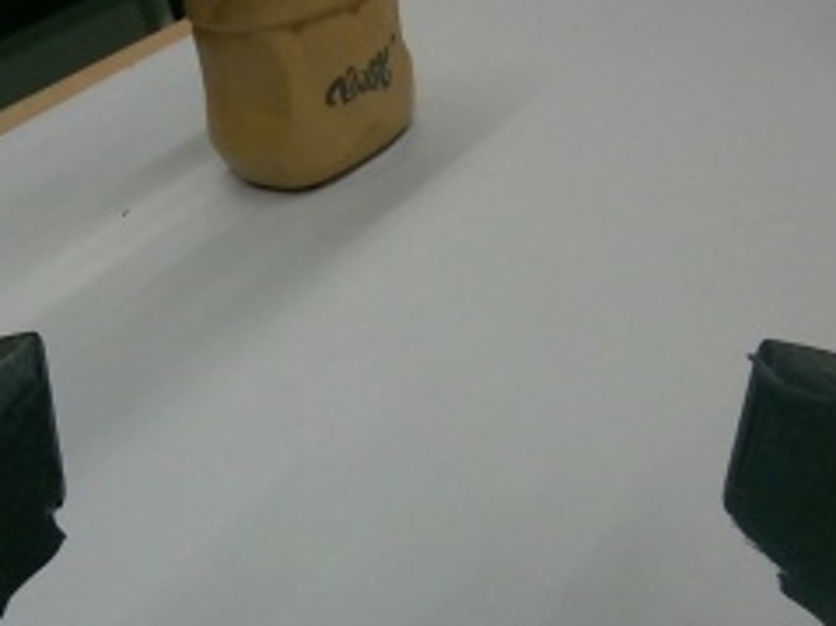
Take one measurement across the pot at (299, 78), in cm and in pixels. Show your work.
Real span ≈ 8.1 cm
Edge pixels: (204, 87), (414, 87)
Span in the image = 414 - 204 = 210 px
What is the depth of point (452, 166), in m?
0.286
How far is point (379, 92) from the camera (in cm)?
28.4
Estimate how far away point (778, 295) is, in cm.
20.2
